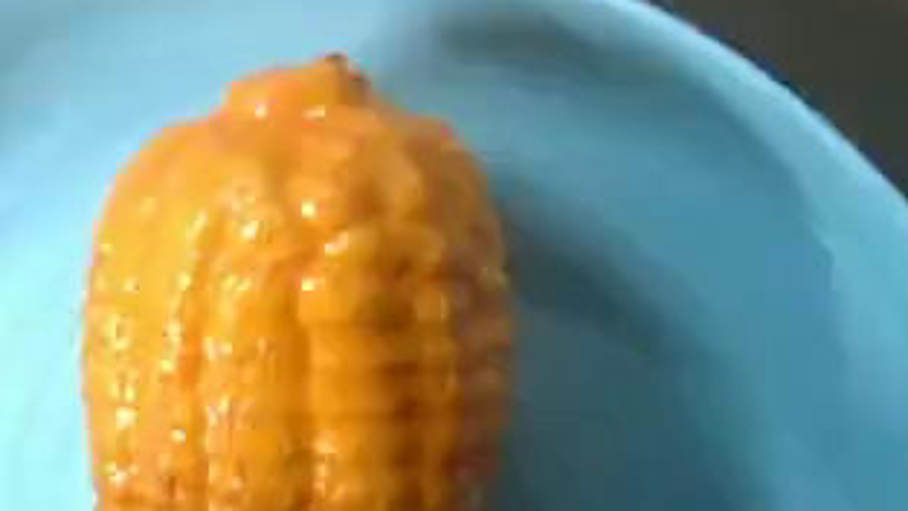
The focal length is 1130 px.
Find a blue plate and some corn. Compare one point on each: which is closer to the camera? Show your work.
Blue plate: pixel (778, 480), depth ≈ 14.4 cm
Corn: pixel (300, 297), depth ≈ 9.7 cm
Depths: 9.7 < 14.4
Answer: corn
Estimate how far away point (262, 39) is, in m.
0.139
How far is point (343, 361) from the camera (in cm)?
9.7
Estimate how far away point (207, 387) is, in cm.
9.7
